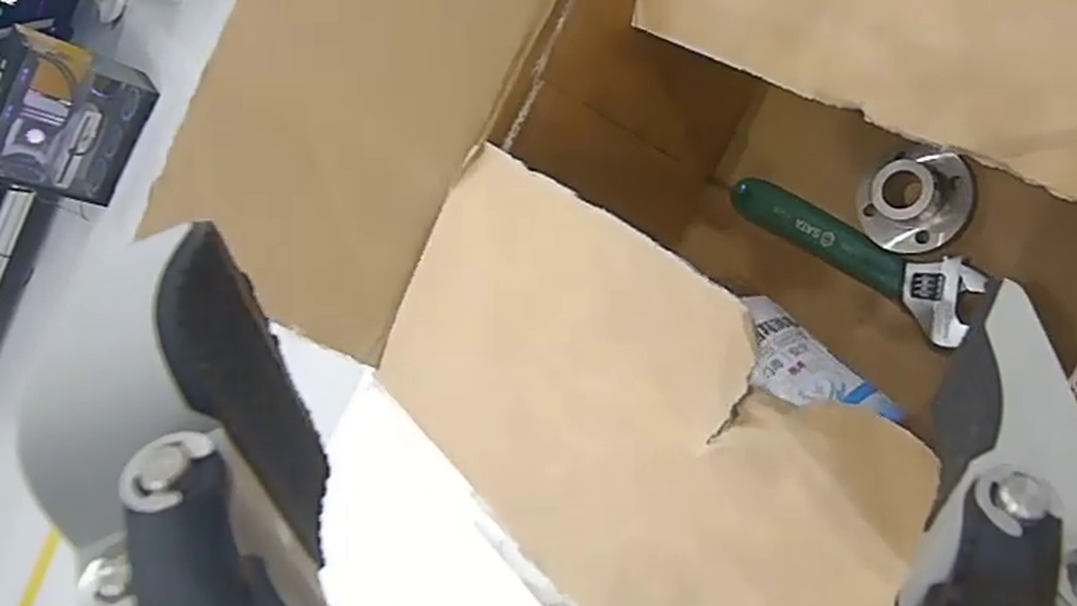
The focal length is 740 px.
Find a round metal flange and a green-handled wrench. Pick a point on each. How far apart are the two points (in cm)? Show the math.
Round metal flange: at (919, 201), depth ≈ 35.0 cm
Green-handled wrench: at (932, 292), depth ≈ 34.8 cm
Gap in the image plane ≈ 4.4 cm
Depth gap = 35.0 − 34.8 = 0.2 cm
Straight-line distance = √(gap in the image plane² + depth gap²) = √(4.4² + 0.2²) = 4.4 cm
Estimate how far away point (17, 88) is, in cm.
223.4
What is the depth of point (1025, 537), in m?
0.083
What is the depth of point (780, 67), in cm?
28.8
